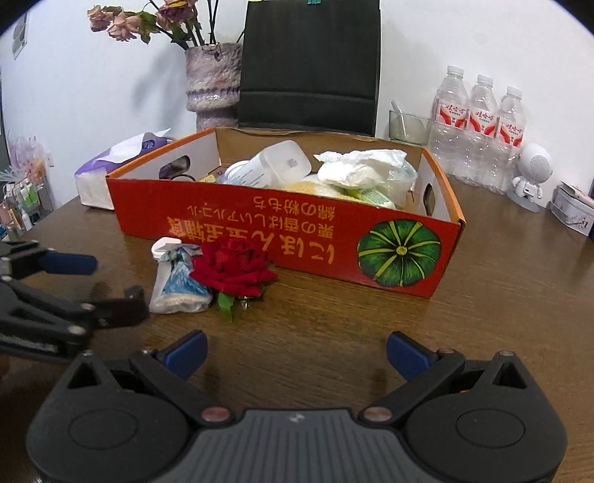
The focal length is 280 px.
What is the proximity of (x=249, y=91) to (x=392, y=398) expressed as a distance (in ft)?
1.77

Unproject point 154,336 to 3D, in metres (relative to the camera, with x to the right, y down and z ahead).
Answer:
(-0.099, 0.047, 0.169)

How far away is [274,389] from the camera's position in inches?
5.74

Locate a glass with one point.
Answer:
(405, 126)

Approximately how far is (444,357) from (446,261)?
116 mm

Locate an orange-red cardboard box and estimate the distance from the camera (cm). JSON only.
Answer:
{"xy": [283, 223], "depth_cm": 19.9}

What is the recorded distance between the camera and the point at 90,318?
0.12m

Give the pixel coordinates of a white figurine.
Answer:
(530,178)

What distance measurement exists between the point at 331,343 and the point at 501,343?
13.7cm

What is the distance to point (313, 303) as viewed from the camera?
200 mm

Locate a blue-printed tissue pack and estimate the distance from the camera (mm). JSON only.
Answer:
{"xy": [180, 285], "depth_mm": 183}

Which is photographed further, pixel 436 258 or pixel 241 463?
pixel 436 258

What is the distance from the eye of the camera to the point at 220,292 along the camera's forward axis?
0.18 meters

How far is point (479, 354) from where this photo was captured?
160mm

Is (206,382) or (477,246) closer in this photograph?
(206,382)

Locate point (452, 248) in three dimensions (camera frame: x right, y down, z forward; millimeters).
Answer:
(107, -13, 170)

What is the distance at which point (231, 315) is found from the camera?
184mm

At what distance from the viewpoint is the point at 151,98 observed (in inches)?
24.69

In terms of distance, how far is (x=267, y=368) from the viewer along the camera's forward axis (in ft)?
0.51

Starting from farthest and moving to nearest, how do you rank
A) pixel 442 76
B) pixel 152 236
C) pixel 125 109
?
pixel 125 109 → pixel 442 76 → pixel 152 236

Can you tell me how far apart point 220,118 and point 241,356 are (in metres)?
0.52
